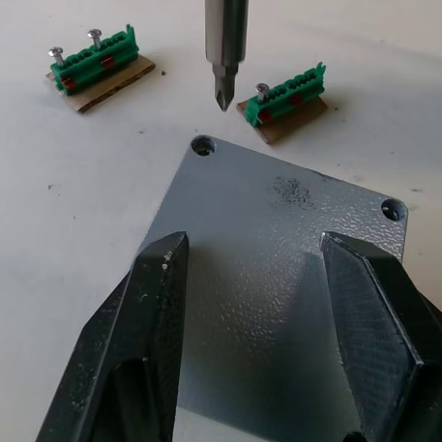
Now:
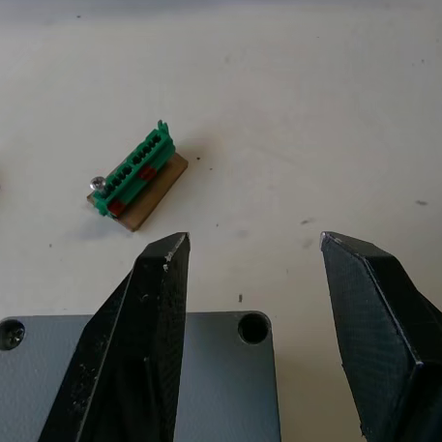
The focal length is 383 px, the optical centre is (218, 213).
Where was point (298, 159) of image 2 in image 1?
[423, 139]
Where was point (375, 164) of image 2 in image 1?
out of view
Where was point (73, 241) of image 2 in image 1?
[215, 133]
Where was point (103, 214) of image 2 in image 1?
[249, 119]
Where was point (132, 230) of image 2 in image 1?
[267, 143]
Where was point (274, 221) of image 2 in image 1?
[388, 179]
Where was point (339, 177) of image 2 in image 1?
out of view
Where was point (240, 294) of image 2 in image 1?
hidden
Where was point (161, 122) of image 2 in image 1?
[320, 64]
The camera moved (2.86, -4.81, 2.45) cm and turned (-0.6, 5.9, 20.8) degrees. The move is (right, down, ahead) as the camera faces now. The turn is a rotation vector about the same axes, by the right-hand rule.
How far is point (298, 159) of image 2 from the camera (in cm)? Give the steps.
In image 1: (423, 139)
Lens distortion: small
With the camera's turn undone = (423, 139) rotated by (0.6, -5.9, -20.8) degrees = (338, 80)
Parallax in y = 80 - 159 = -79 px
Pixels from centre = 80 - 213 = -133 px
Depth = (focal length * move down - pixels from centre * move ahead) / parallax = (383 * (-4.81) - (-133) * 2.45) / (-79) = (-1842.23 - (-325.85)) / (-79) = -1516.38 / (-79) = 19.2 cm
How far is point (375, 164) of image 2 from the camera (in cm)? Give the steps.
In image 1: out of view, so can't triangulate
Estimated depth: about 18.7 cm
